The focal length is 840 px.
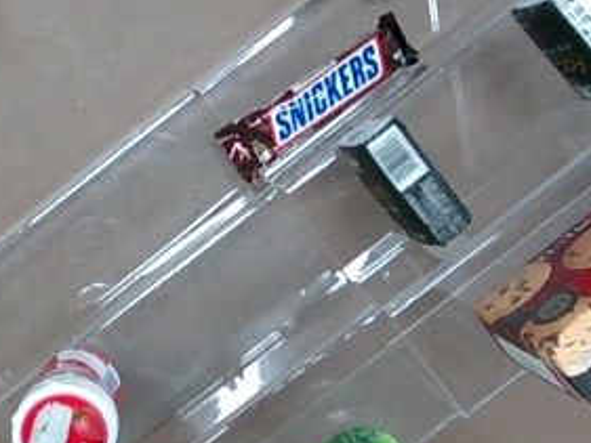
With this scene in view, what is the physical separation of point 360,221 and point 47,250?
22.3 cm

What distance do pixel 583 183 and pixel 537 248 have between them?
5.3cm

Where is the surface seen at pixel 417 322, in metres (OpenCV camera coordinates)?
(0.067, 0.056, 0.474)

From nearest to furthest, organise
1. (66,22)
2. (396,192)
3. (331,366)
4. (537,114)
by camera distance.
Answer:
1. (396,192)
2. (331,366)
3. (66,22)
4. (537,114)

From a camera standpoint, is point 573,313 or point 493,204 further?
point 493,204

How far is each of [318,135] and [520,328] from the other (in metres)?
0.177

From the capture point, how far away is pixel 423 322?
475mm

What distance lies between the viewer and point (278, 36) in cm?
58.2

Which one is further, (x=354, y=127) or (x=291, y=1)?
(x=291, y=1)

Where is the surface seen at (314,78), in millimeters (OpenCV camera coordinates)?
(11, -85, 503)

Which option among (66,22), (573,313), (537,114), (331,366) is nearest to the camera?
(573,313)

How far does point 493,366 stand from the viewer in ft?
1.582

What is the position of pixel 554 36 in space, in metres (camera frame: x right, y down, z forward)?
(0.134, -0.097, 0.464)

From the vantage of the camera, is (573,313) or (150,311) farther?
(150,311)

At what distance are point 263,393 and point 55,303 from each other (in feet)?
0.556

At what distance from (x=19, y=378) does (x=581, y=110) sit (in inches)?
17.03

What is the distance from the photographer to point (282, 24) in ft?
1.910

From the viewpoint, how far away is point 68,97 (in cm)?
56.6

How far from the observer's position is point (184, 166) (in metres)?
0.577

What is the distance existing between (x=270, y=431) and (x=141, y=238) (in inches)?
6.47

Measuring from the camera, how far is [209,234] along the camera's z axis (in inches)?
22.92

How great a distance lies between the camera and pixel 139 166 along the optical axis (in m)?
0.573

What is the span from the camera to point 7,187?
0.563 metres
